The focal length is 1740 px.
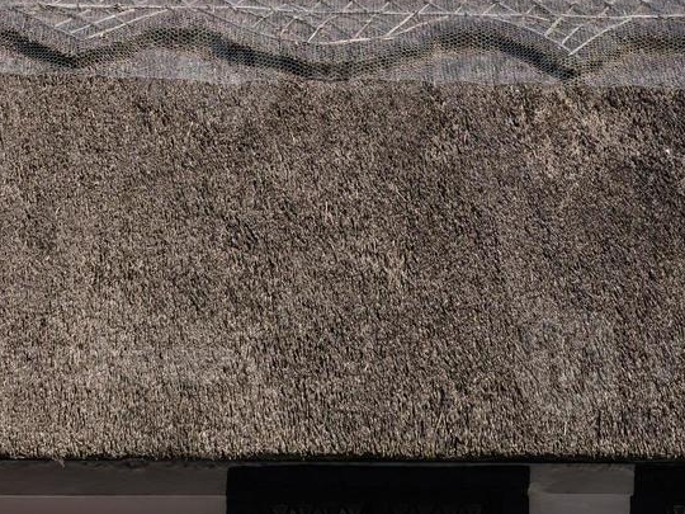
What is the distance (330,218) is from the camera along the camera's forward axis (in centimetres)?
896

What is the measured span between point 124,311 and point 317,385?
1039 millimetres

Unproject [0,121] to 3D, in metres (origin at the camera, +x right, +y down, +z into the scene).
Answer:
(-1.85, -0.73, 9.52)

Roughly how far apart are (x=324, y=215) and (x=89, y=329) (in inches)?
54.9

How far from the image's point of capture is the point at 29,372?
8166mm

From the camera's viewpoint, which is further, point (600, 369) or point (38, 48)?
point (38, 48)

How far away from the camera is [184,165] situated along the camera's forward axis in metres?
9.26

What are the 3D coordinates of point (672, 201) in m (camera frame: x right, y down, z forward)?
(1.72, -0.29, 9.17)

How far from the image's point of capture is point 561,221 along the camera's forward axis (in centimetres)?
902

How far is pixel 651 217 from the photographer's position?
906cm

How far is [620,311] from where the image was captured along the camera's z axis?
337 inches

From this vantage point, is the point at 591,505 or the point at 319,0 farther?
the point at 319,0

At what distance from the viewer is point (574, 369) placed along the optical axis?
8282mm

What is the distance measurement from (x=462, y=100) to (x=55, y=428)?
3172mm

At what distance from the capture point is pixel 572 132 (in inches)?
379

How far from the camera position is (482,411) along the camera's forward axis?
808 centimetres

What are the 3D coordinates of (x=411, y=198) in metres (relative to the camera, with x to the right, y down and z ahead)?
(0.36, -0.30, 9.13)

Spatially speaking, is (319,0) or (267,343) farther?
(319,0)

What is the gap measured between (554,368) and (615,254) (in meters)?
0.87

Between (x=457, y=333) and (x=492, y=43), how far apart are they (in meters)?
2.34

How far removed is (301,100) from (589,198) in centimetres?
170
